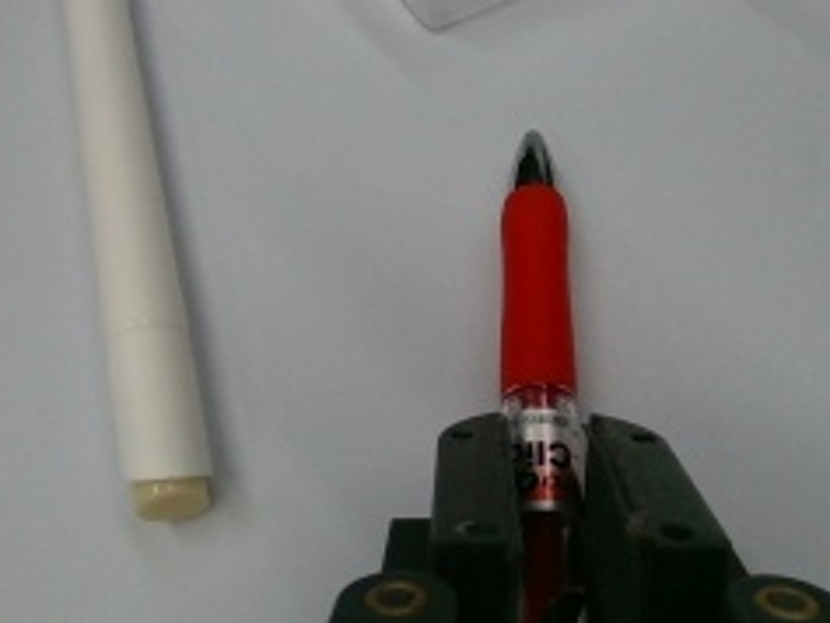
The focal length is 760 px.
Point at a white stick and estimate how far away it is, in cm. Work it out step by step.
Pixel: (134, 264)
Edges: (95, 265), (175, 253)
Size in pixels = sqrt((175 - 95)**2 + (265 - 253)**2) = 81 px
Actual size ~ 1.3 cm
Depth = focal length * actual size / size in pixels = 760 * 1.3 / 81 = 12.2 cm
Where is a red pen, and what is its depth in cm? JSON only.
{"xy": [534, 264], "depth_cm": 11.0}
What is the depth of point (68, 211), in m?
0.14
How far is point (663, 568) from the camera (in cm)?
6.8
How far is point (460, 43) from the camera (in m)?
0.16
